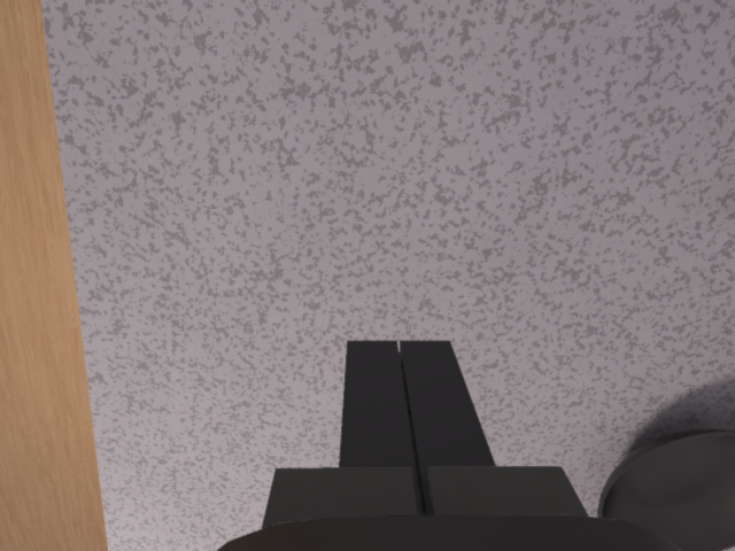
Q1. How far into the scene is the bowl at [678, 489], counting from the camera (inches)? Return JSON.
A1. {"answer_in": 10.5}

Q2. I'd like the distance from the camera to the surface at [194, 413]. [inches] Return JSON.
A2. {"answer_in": 10.1}

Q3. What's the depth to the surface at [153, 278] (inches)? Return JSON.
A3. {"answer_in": 8.5}

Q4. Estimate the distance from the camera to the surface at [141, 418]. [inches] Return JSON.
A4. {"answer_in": 10.3}

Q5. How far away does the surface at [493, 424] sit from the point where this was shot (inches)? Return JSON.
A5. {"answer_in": 10.0}

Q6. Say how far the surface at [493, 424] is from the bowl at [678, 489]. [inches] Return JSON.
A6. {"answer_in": 5.4}

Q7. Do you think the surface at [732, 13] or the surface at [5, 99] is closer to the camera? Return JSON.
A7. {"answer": "surface at [732, 13]"}

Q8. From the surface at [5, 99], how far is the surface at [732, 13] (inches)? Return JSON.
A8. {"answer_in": 53.8}

